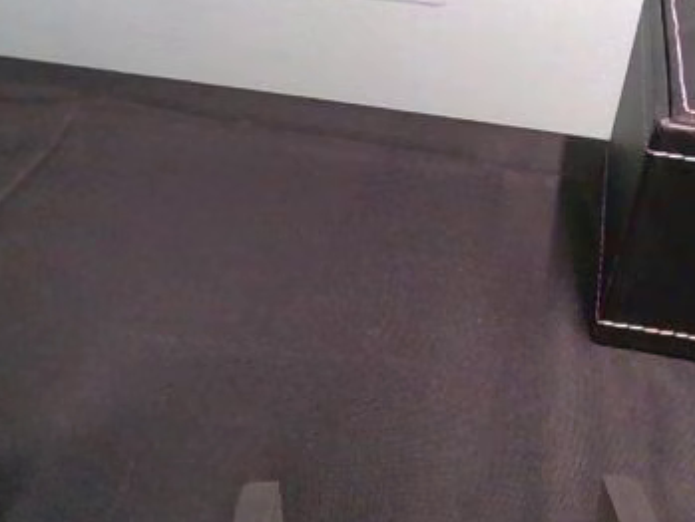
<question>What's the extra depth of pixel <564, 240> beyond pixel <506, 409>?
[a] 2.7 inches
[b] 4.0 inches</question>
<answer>[a] 2.7 inches</answer>
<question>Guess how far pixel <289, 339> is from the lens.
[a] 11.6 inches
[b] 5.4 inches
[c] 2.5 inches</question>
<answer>[a] 11.6 inches</answer>
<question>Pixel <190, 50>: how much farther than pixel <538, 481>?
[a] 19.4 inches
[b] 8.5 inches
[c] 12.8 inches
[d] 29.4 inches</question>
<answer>[a] 19.4 inches</answer>
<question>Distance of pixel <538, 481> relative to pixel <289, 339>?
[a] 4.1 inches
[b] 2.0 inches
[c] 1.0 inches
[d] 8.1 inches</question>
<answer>[a] 4.1 inches</answer>
